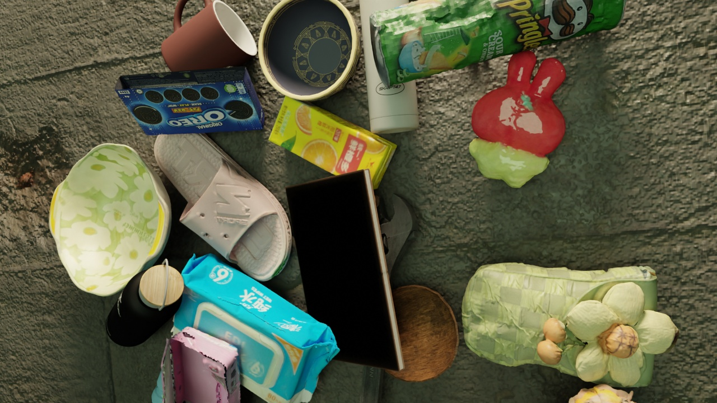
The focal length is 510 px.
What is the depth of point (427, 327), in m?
0.553
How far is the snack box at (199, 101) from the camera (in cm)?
59.8
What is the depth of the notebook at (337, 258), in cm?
57.3
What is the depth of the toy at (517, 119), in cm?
51.4
